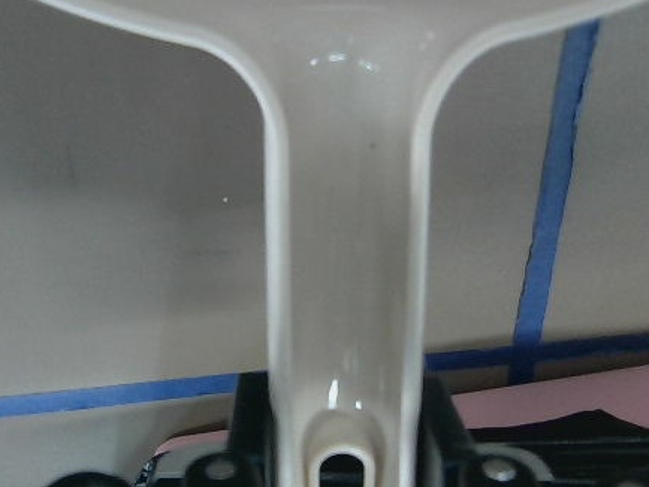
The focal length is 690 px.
Is the point at column 543, row 427 nearer to the camera than the point at column 259, row 392, or the other way round?
(A) the point at column 259, row 392
(B) the point at column 543, row 427
A
Is the point at column 473, row 236 nearer to the camera than the point at column 365, row 11, or the other way round?
(A) the point at column 473, row 236
(B) the point at column 365, row 11
B
Is the point at column 278, row 20 nearer to the camera than the point at column 607, row 423, or the other way round?
(A) the point at column 278, row 20
(B) the point at column 607, row 423
A
Find the depth of the point at column 243, row 336.
(A) 9.2 inches
(B) 6.5 inches
A
How far would I have to move to get from the point at column 365, row 11 to the point at column 259, row 392 in a straight line?
(A) 5.0 inches
(B) 3.2 inches
B
